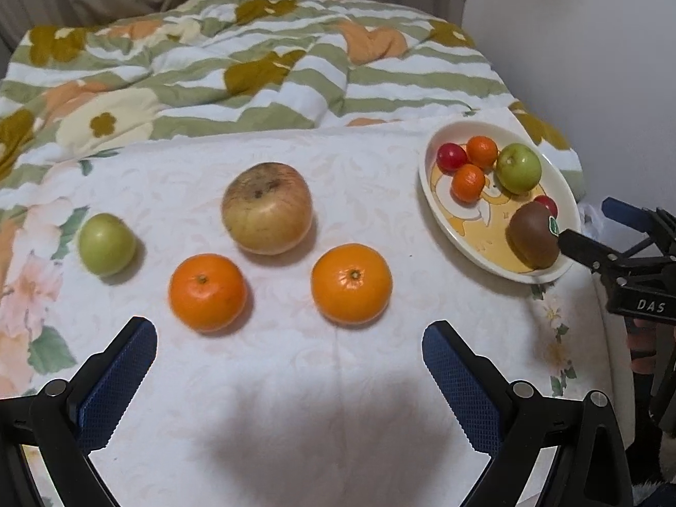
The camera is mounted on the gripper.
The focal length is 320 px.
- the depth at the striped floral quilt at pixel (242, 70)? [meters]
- It's about 0.655 meters away.
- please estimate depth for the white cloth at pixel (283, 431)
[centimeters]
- Maybe 19.5 centimeters.
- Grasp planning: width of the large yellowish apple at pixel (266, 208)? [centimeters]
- Approximately 6.7 centimeters.
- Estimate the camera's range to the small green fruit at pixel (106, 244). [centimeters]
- It's 22.8 centimeters away.
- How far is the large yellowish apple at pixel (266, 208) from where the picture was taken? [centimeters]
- Approximately 22.0 centimeters.
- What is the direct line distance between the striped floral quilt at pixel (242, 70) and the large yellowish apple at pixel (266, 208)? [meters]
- Roughly 0.567 meters in a straight line.
